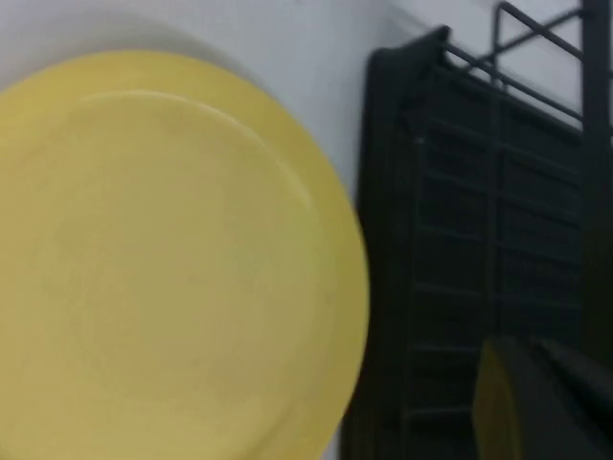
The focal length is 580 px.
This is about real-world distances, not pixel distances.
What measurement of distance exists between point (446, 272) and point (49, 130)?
23.2cm

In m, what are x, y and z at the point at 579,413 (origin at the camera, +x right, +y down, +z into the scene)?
(0.039, 0.024, 0.083)

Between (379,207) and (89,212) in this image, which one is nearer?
(89,212)

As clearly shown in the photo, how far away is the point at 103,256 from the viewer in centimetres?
23.5

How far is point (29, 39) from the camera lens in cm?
22.9

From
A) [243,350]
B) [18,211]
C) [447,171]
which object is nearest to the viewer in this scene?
[18,211]

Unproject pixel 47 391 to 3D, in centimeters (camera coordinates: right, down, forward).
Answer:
(-9.4, 5.5, 21.7)

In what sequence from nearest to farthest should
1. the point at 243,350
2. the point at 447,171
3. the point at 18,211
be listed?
1. the point at 18,211
2. the point at 243,350
3. the point at 447,171

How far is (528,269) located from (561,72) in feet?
0.556

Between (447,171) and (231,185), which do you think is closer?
(231,185)

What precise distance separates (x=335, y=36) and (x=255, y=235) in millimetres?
127

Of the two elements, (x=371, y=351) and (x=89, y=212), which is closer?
(x=89, y=212)

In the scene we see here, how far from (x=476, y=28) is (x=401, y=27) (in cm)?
7.3

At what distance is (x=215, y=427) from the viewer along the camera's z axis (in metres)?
0.253

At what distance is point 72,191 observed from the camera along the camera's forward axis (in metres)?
0.231

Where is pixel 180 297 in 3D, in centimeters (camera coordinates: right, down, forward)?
(-5.3, 2.4, 25.2)

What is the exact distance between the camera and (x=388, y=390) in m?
0.310

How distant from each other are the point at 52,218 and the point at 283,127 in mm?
120

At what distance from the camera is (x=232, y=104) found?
27.8cm

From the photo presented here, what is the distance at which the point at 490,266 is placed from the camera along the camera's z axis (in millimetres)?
376

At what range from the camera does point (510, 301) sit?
38.3cm

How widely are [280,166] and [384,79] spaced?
8.6 cm

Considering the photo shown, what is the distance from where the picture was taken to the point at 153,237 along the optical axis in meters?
0.248
